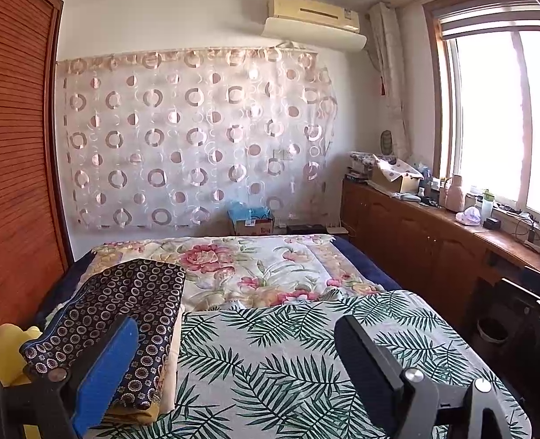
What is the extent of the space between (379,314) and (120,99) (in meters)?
2.072

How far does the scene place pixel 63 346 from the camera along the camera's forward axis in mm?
239

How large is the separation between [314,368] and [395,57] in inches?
91.85

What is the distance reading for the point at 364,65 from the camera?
207.3cm

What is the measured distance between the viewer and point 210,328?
1.333ft

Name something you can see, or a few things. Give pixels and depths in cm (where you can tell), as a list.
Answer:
- low wooden cabinet [440, 238]: 131.8 cm
- leaf-print sheet [285, 392]: 29.4 cm
- yellow toy [8, 348]
- floral quilt [242, 264]: 121.9 cm

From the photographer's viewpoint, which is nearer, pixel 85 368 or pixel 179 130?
pixel 85 368

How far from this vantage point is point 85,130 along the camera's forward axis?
64.83 inches

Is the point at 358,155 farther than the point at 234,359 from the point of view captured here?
Yes

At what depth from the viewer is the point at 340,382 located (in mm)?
311

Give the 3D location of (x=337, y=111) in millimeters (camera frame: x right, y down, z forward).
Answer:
(588, -912, 2130)

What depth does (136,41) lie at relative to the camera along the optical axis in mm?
1568

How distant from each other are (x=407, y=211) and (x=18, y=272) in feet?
6.544

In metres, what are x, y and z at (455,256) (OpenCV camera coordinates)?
(1.005, 0.164, 1.212)

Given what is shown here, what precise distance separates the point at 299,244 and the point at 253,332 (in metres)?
1.077

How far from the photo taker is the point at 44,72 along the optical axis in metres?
0.731

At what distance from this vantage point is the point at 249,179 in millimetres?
2096

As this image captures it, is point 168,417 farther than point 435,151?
No
